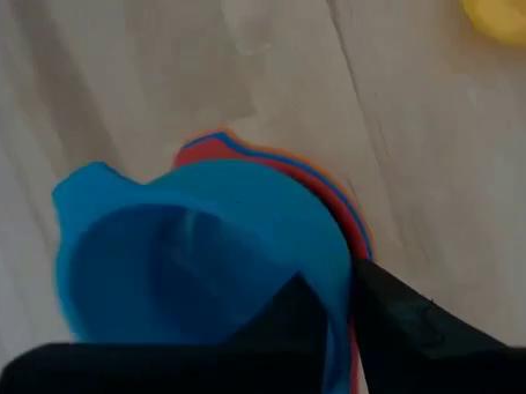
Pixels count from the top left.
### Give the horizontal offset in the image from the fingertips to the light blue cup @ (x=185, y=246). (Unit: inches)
Left 2 inches.

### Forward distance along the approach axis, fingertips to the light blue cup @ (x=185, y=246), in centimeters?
1 centimeter.

